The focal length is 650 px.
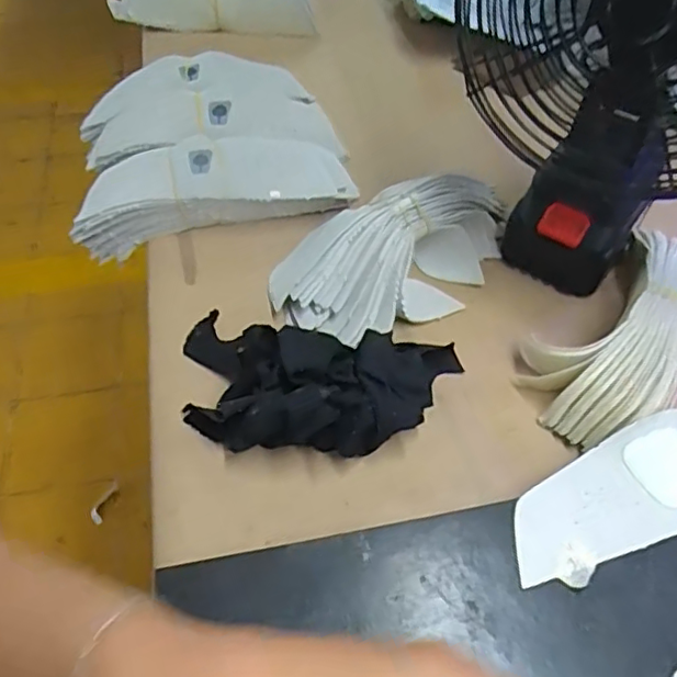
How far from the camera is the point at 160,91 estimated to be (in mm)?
512

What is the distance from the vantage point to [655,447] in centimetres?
36.2

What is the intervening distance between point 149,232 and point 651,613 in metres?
0.397

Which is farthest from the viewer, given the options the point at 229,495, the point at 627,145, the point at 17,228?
the point at 17,228

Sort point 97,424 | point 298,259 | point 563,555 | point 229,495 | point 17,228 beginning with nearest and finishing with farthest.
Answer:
point 563,555 < point 229,495 < point 298,259 < point 97,424 < point 17,228

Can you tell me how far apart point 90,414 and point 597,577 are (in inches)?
43.54

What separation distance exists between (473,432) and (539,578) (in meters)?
0.097

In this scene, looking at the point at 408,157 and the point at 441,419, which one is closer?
the point at 441,419

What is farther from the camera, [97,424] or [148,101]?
[97,424]

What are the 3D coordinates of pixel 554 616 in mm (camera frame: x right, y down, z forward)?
(102, 131, 319)

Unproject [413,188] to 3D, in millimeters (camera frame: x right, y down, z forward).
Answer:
(53, -107, 462)

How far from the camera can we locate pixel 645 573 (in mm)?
332

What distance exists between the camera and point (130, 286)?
53.77 inches

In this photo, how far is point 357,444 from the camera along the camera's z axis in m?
0.374

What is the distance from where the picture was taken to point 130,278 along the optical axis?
1.377 meters

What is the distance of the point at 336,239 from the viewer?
44.7cm

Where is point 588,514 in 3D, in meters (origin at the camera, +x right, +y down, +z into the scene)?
(0.129, 0.090, 0.347)

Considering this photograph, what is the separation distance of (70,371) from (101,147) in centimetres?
84.0

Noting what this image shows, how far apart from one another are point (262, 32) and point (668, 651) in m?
0.660

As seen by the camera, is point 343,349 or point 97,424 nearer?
point 343,349

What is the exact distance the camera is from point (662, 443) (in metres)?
0.362

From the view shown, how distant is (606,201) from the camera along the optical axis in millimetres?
433

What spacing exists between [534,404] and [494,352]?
4.4 cm
